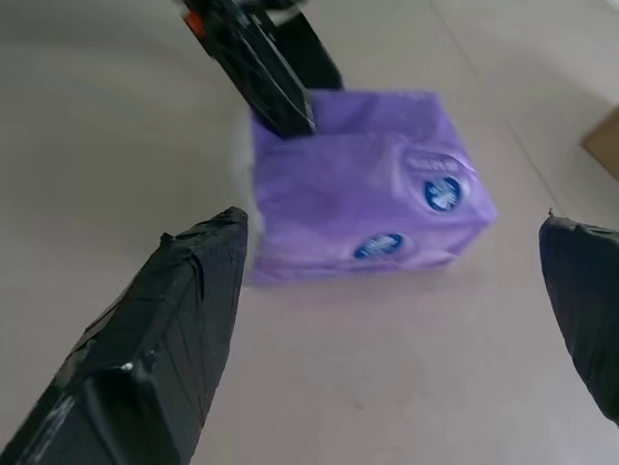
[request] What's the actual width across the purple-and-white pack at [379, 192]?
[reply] About 0.111 meters, judging by the image.
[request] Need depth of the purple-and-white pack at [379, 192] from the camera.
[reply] About 0.204 meters.
